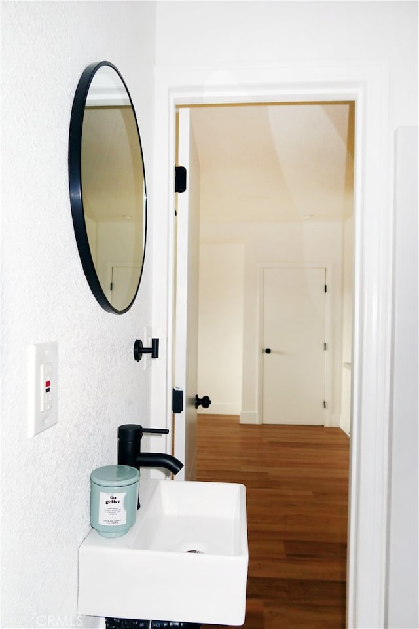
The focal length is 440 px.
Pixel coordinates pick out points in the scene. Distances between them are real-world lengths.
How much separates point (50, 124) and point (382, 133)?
1106mm

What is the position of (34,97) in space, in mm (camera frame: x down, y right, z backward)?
(-299, -241, -610)

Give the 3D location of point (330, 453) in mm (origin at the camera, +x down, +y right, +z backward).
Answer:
(1373, 1197, -4398)

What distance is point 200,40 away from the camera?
4.80 feet

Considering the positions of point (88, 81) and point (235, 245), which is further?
point (235, 245)

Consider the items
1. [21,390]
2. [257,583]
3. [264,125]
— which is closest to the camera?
[21,390]

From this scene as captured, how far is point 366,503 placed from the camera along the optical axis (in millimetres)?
1387

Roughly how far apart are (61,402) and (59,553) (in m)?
0.24

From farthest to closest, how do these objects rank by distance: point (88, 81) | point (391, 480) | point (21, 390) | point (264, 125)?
point (264, 125) → point (391, 480) → point (88, 81) → point (21, 390)

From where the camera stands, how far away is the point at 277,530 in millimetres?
2740

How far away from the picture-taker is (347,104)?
8.00 feet

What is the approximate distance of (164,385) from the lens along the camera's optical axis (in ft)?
4.95

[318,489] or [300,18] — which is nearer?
[300,18]

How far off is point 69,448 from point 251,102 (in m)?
1.31

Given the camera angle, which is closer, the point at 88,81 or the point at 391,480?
the point at 88,81

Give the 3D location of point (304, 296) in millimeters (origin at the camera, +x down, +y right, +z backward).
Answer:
(-222, 1175, -5473)

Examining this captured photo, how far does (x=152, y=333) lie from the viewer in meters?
1.49

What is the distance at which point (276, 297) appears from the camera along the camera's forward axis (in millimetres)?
5512

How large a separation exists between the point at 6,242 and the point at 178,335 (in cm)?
107

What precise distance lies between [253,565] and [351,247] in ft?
12.2

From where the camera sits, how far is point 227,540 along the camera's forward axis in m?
1.02

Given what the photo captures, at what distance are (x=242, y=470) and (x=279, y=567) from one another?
1.52 meters

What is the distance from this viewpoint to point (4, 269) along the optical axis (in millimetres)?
534
